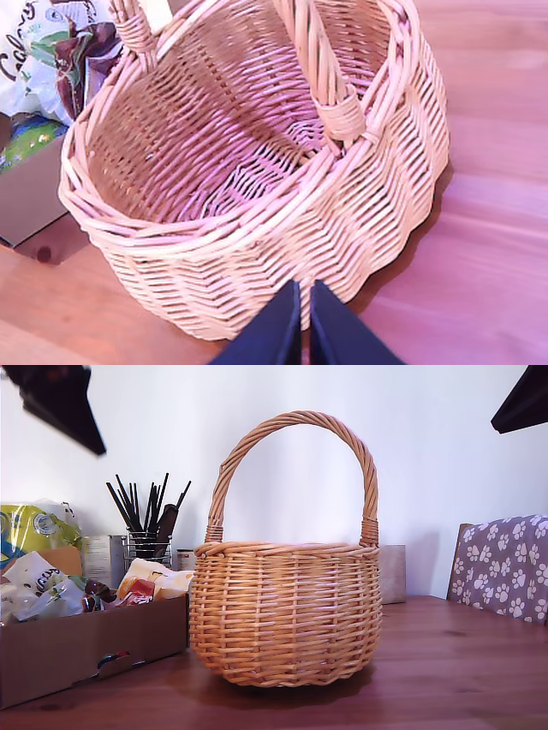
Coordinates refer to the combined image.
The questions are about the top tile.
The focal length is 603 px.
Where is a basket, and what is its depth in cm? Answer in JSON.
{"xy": [393, 103], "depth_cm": 28.5}
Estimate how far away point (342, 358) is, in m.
0.094
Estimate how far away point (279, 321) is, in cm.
10.8
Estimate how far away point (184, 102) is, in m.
0.398
